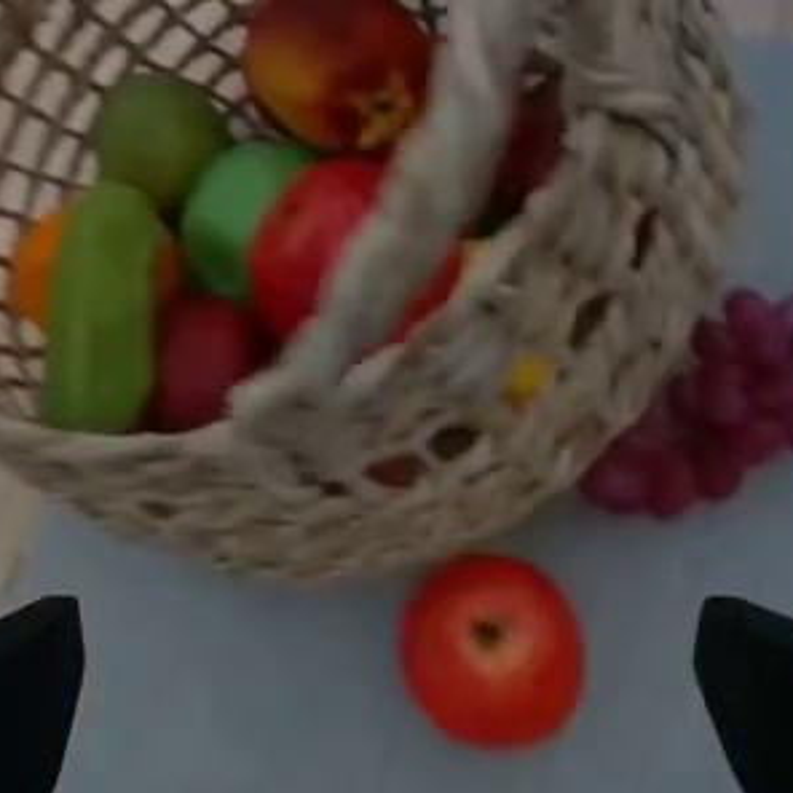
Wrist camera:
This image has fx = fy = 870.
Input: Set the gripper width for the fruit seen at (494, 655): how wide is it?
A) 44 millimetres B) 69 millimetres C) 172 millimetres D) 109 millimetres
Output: B) 69 millimetres
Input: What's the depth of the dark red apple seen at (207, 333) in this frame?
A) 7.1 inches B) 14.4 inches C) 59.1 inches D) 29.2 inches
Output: B) 14.4 inches
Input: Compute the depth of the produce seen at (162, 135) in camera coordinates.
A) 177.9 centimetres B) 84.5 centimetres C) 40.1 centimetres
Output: C) 40.1 centimetres
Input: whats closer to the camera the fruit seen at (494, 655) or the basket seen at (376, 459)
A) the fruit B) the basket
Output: B) the basket
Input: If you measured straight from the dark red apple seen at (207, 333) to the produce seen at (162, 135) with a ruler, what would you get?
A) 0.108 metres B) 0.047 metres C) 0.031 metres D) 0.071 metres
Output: A) 0.108 metres
